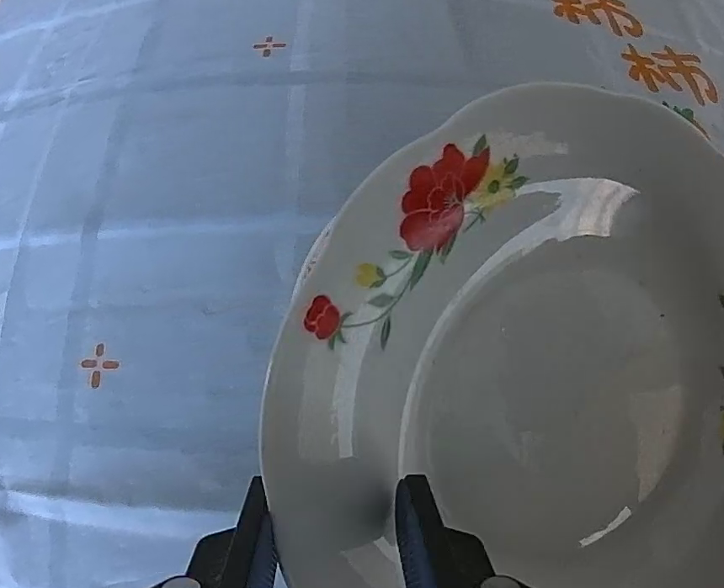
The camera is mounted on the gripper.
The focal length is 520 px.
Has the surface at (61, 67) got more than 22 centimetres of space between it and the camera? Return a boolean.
true
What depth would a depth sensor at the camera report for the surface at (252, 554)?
approx. 8.0 centimetres
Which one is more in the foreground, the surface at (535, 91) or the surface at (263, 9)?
the surface at (535, 91)
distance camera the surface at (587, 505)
approx. 13.0 centimetres
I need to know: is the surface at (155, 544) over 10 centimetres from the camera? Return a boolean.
true
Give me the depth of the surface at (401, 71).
approx. 29.6 centimetres
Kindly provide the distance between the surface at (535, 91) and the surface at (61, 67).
approx. 34.0 centimetres
